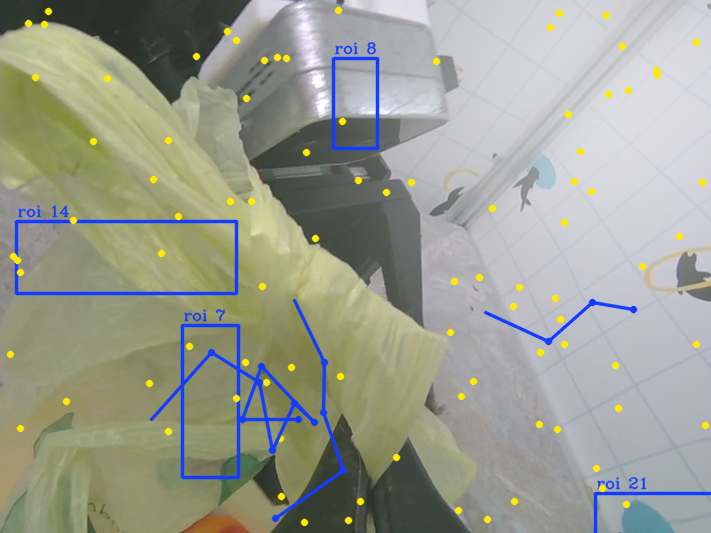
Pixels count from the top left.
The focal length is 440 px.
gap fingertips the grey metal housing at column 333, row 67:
7 cm
